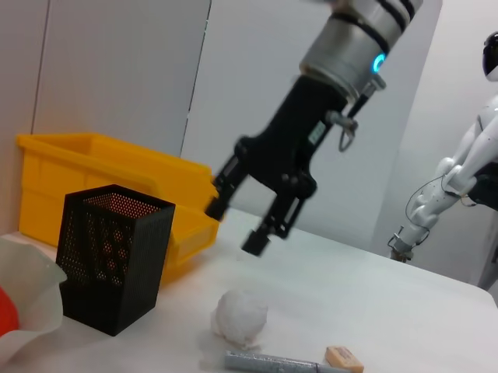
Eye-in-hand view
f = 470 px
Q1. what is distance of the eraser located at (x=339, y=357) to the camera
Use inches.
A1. Depth: 17.3 in.

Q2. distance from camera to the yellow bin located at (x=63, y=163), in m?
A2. Maybe 0.534 m.

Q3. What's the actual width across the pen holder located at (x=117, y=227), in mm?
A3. 96 mm

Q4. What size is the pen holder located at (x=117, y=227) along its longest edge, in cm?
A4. It comes to about 13.6 cm.

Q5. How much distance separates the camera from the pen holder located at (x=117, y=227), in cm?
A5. Depth: 39.3 cm.

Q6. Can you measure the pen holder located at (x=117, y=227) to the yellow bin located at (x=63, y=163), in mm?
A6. Around 181 mm.

